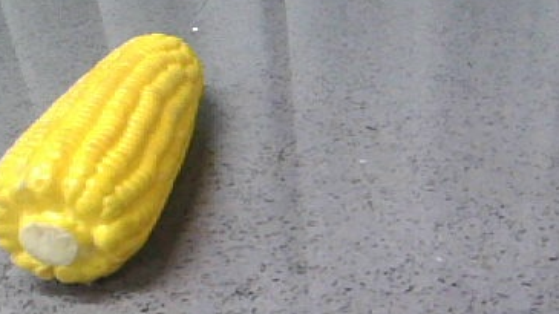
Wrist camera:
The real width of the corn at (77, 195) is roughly 5.5 centimeters.
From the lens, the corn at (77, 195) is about 22.6 centimeters away.
